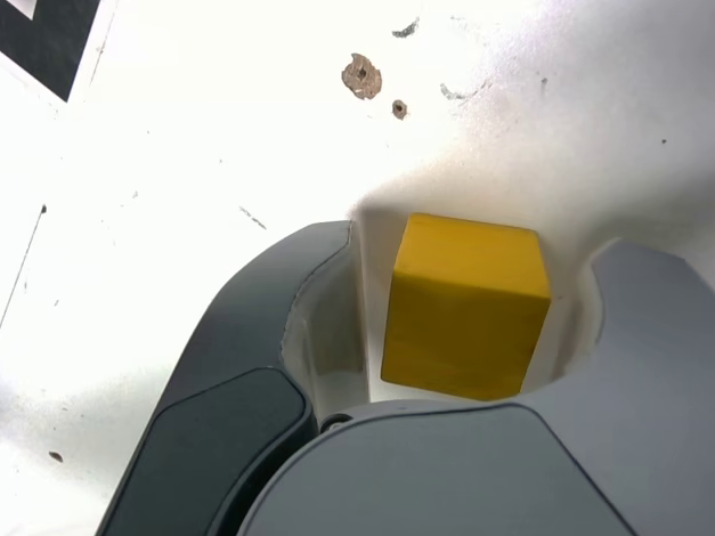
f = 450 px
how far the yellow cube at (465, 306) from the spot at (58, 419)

My estimate is 275mm.

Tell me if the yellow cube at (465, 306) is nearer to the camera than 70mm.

No.

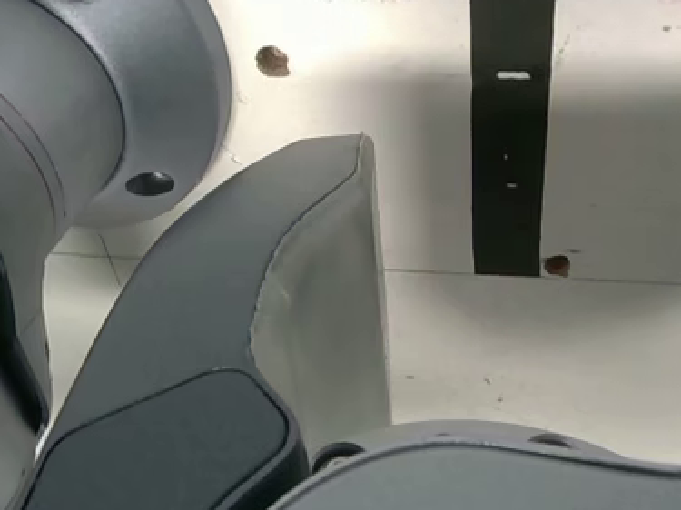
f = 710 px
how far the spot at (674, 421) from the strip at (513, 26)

My estimate is 161mm.

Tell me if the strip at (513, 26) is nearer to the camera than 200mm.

Yes.

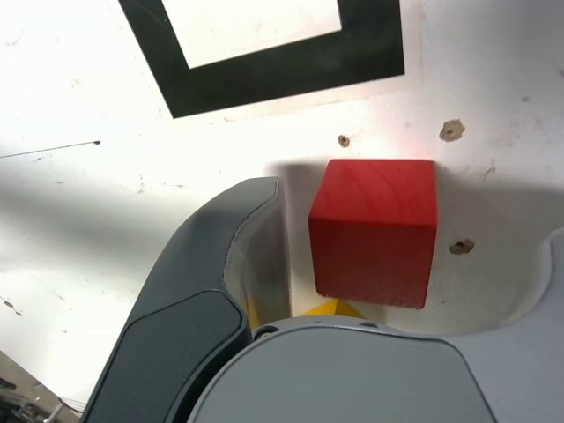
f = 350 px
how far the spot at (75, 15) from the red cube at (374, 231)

My estimate is 143mm.

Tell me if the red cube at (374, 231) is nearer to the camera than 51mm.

No.

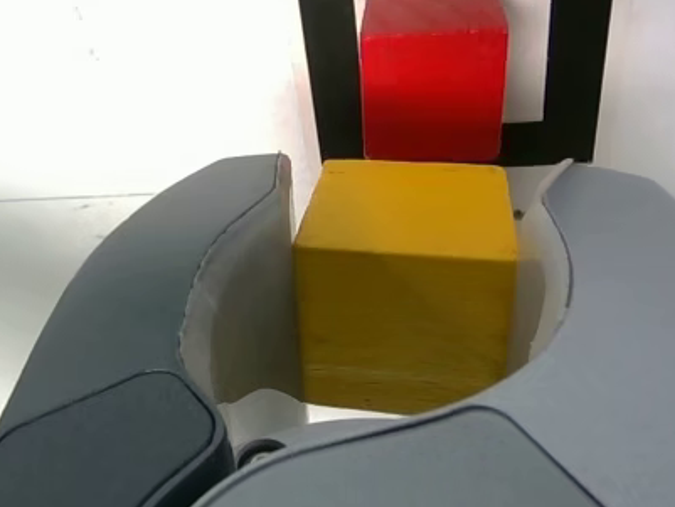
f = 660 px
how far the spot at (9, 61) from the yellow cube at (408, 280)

My estimate is 195mm.

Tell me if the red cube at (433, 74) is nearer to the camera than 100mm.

No.

